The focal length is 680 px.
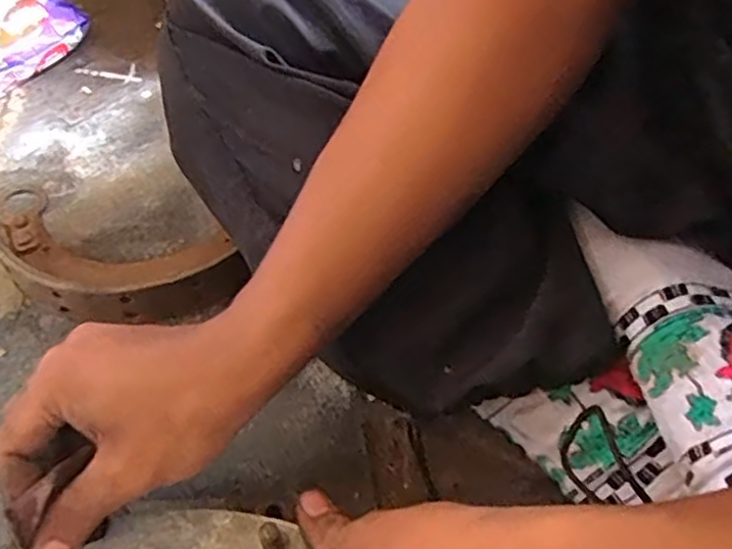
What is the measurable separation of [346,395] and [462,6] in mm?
245

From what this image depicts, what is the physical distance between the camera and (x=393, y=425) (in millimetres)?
435

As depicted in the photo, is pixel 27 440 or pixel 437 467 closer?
pixel 27 440

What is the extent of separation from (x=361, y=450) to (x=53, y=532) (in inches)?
7.23

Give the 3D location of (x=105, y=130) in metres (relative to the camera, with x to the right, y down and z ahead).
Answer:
(-0.247, -0.137, 0.620)

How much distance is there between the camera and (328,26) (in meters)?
0.375

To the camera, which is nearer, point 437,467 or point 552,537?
point 552,537

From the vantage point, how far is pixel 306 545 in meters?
0.314

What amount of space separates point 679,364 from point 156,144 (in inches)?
17.93

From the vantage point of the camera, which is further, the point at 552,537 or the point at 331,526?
the point at 331,526

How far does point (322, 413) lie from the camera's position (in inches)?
17.07

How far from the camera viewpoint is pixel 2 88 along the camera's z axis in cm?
64.5

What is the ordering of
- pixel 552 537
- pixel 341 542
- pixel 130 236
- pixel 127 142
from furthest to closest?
pixel 127 142
pixel 130 236
pixel 341 542
pixel 552 537

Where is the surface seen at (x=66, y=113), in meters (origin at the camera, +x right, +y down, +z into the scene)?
(-0.292, -0.157, 0.634)

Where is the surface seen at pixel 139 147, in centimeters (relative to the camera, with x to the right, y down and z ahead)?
(-20.7, -11.6, 60.2)

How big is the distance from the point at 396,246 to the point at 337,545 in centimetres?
13.1

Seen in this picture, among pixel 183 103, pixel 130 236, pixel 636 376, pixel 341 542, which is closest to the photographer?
pixel 341 542

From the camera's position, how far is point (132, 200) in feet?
1.828

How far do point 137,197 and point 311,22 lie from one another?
259 mm

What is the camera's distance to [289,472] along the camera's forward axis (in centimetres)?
41.0

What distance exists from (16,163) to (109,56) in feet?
0.570

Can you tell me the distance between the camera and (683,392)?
0.334 meters

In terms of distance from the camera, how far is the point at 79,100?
647mm
